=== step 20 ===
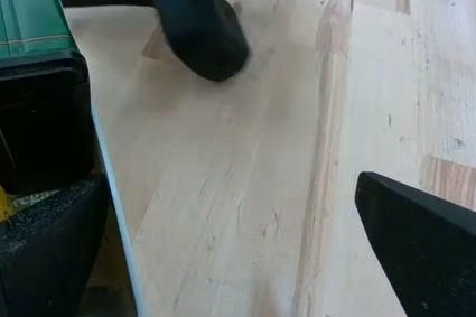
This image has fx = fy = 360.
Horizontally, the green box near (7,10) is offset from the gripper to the left.
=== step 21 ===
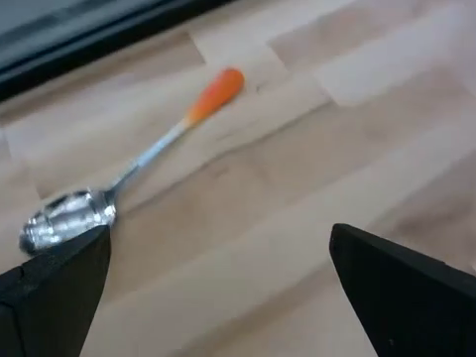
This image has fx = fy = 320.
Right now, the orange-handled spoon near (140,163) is 0.135 meters from the gripper tips.
